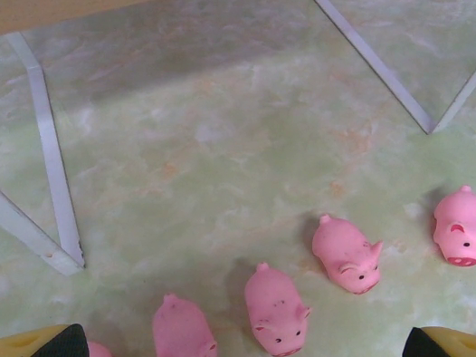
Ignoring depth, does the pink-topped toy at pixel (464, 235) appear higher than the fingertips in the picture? yes
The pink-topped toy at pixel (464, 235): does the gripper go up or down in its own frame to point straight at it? down
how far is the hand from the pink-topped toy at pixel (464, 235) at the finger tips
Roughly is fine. 18 cm
